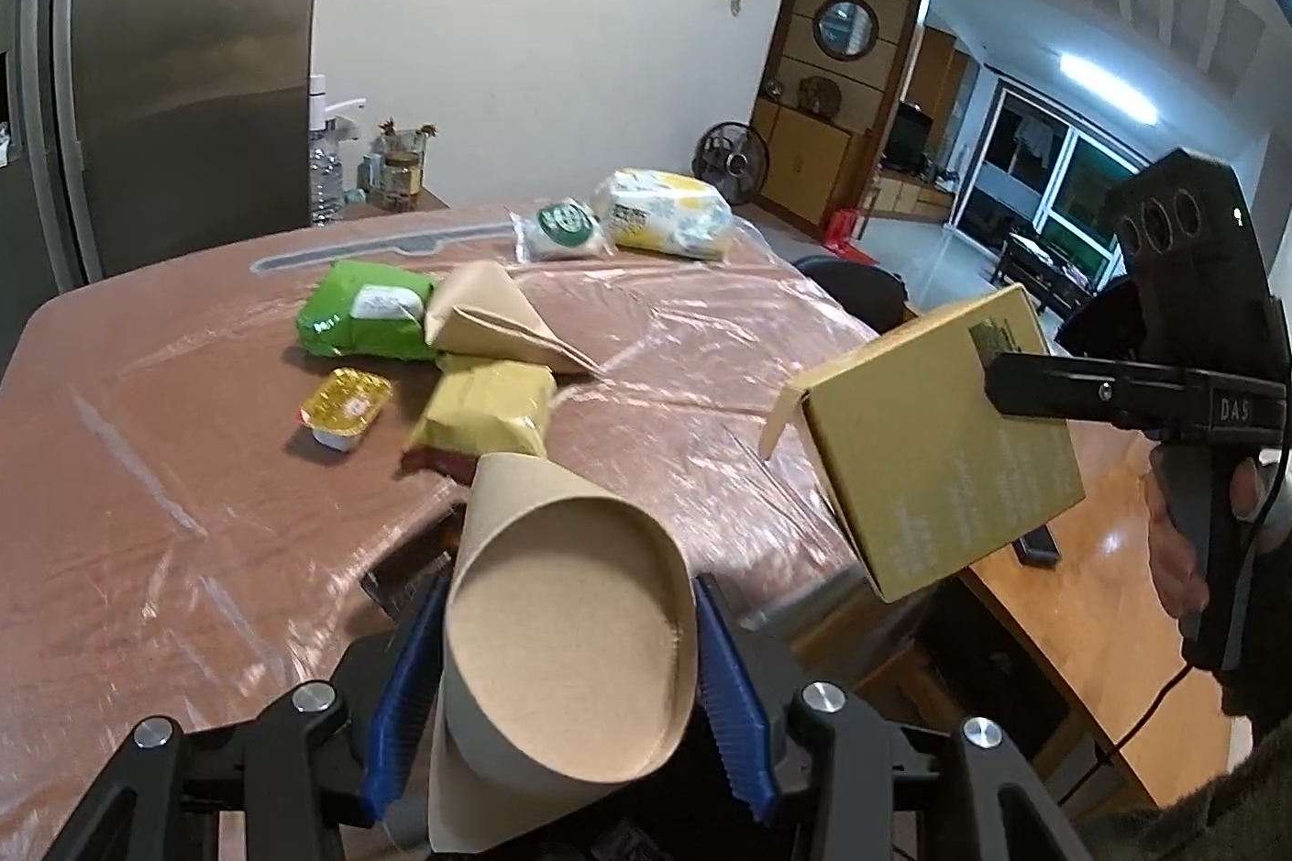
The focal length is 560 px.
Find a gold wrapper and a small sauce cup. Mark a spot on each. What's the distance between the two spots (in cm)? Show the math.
Gold wrapper: pixel (488, 402), depth ≈ 25.8 cm
Small sauce cup: pixel (347, 407), depth ≈ 25.8 cm
Gap across the image ≈ 7.0 cm
Depth gap = 25.8 - 25.8 = 0.0 cm
Total distance = √(gap across the image² + depth gap²) = √(7.0² + 0.0²) = 7.0 cm
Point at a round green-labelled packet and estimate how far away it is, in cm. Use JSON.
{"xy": [565, 224], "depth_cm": 42.3}
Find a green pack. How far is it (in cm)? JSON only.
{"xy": [364, 308], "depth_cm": 28.1}
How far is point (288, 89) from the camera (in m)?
0.73
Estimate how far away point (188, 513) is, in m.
0.21
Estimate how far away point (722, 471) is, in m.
0.29
